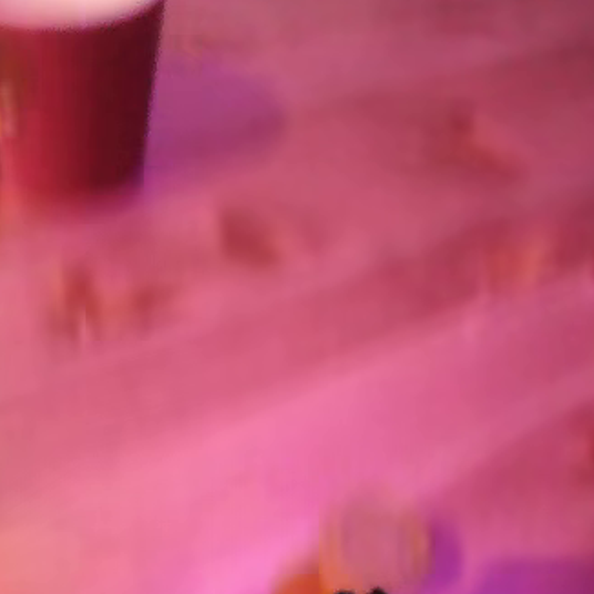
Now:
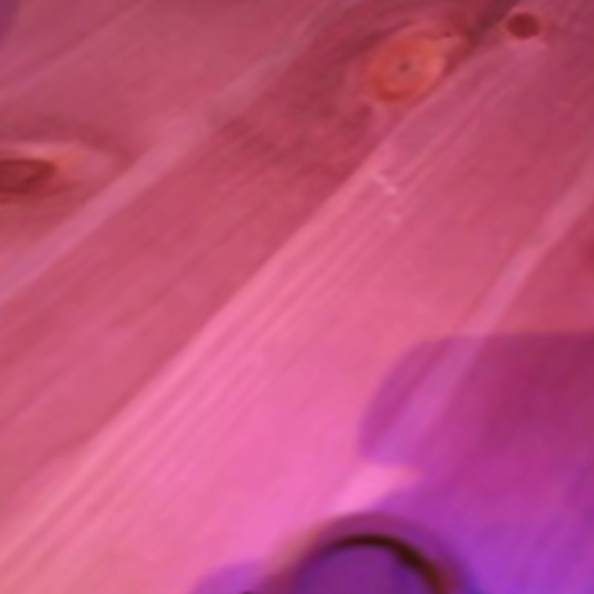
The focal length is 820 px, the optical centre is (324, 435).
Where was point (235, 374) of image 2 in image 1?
[342, 412]
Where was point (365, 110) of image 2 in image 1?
[477, 288]
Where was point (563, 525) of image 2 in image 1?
[492, 567]
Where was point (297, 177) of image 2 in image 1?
[420, 313]
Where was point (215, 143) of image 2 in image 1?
[378, 271]
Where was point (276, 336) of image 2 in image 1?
[372, 400]
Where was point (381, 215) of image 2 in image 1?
[461, 356]
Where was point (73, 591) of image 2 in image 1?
[217, 489]
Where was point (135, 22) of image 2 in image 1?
[356, 174]
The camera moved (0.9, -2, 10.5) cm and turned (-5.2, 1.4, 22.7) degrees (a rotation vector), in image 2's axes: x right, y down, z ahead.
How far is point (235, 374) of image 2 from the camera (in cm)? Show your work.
In image 1: (342, 412)
Lens distortion: small
Without the rotation = (342, 412) rotated by (5.2, -1.4, -22.7) degrees = (298, 338)
Disparity in x = 298 - 235 = 63 px
Pixels from centre = 298 - 324 = -26 px
Depth = (focal length * move right - pixels from centre * move ahead) / disparity = (820 * 0.9 - (-26) * 10.5) / 63 = (738 - (-273)) / 63 = 1011 / 63 = 16.0 cm
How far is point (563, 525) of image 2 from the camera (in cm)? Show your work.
In image 1: (492, 567)
Lens distortion: small
Without the rotation = (492, 567) rotated by (5.2, -1.4, -22.7) degrees = (494, 423)
Disparity in y = 423 - 525 = -102 px
Pixels from centre = 423 - 435 = -12 px
Depth = (focal length * move down - pixels from centre * move ahead) / disparity = (820 * (-2) - (-12) * 10.5) / (-102) = (-1640 - (-126)) / (-102) = -1514 / (-102) = 14.8 cm
